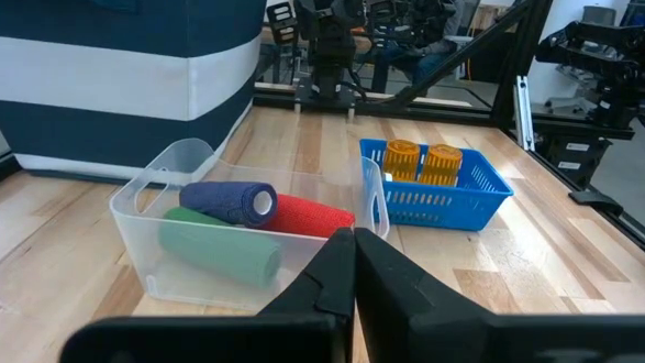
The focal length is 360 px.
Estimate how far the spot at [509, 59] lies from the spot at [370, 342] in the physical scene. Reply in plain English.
Straight line: 0.730m.
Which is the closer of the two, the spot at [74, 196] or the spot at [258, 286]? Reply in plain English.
It looks like the spot at [258, 286] is nearer.
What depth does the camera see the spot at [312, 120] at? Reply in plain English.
Somewhere near 0.673m.
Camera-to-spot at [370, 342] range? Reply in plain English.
0.084m or so.
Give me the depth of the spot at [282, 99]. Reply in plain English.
That's 0.722m.
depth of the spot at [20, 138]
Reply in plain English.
Its depth is about 0.393m.
